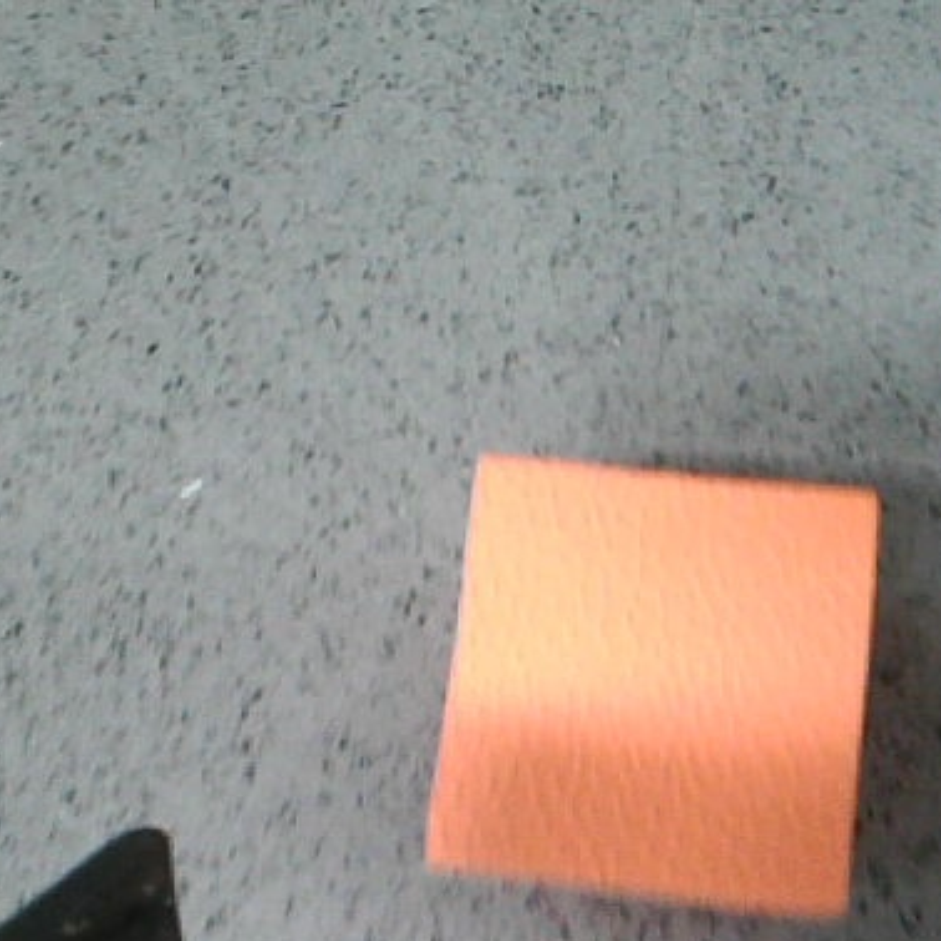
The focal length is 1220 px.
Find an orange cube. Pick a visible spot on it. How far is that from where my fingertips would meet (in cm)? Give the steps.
Where the fingertips would meet: at (603, 905), depth ≈ 11.7 cm
Orange cube: at (660, 685), depth ≈ 17.9 cm
Ahead = object depth − fingertip depth = 17.9 − 11.7 = 6.2 cm
Right of the fingertips ≈ 1.0 cm
Down from the fingertips ≈ -1.5 cm
Distance = √(ahead² + right² + down²) = √(6.2² + 1.0² + (-1.5)²) = 6.5 cm
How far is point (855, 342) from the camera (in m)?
0.25
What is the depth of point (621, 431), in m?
0.25
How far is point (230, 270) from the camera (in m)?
0.27
